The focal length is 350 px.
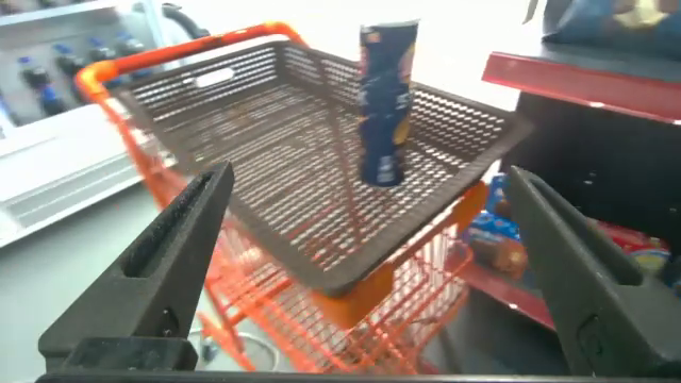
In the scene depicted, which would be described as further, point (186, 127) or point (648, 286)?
point (186, 127)

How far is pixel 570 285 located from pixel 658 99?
16.81 inches

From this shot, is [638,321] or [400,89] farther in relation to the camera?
[400,89]

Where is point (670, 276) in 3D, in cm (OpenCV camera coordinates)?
(59.6, 14.4, 61.9)

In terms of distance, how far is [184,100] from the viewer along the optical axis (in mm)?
594

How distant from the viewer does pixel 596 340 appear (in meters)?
0.080

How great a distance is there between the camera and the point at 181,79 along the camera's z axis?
1.904 ft

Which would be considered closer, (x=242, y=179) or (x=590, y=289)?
(x=590, y=289)

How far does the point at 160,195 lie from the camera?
53.7 cm

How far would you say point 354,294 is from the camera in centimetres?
27.7

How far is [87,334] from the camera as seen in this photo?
65 millimetres

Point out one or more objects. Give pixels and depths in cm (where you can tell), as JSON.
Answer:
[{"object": "basket", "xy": [255, 128]}, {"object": "chip can", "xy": [385, 106], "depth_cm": 36.0}]

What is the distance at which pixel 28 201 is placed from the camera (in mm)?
1258

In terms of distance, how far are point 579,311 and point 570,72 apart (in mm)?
435

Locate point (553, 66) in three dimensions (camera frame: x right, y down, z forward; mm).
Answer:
(264, -160, 426)

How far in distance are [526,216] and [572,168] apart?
66.6cm

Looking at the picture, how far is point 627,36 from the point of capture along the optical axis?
42.9 centimetres

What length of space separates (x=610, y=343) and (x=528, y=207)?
0.046 metres
